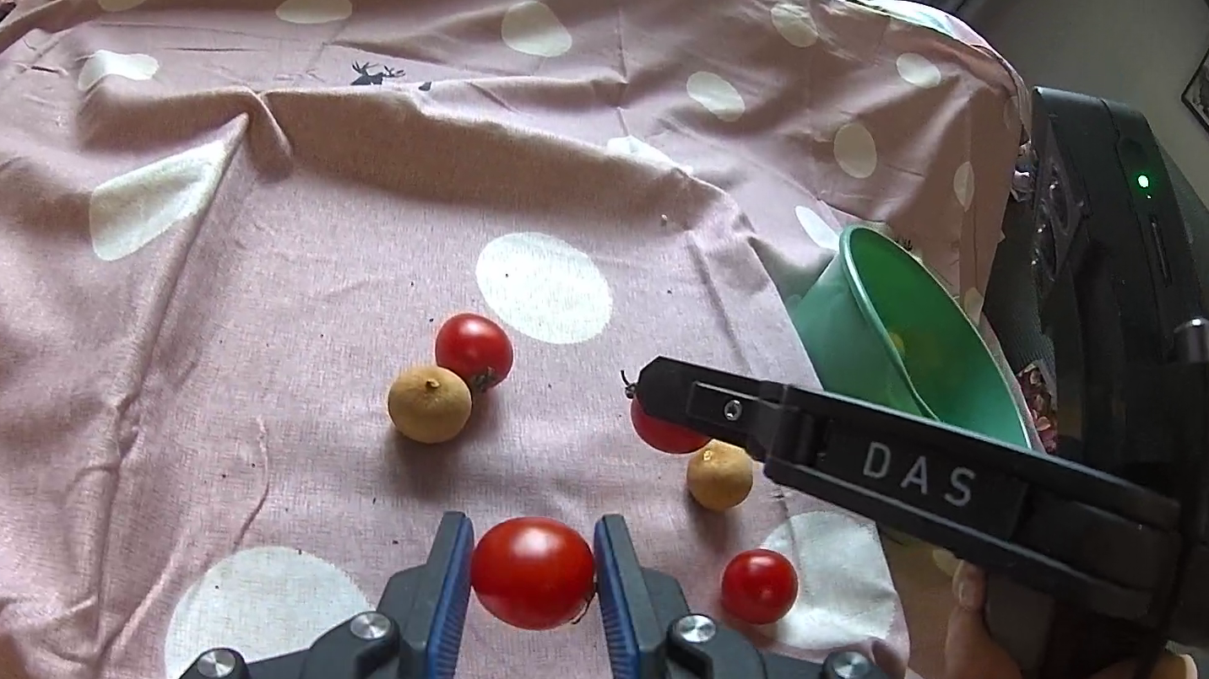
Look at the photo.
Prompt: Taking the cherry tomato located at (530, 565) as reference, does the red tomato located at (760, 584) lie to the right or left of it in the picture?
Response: Right.

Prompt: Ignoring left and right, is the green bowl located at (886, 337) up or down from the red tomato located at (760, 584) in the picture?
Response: Up.

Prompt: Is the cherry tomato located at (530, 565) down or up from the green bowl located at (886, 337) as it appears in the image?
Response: Down.

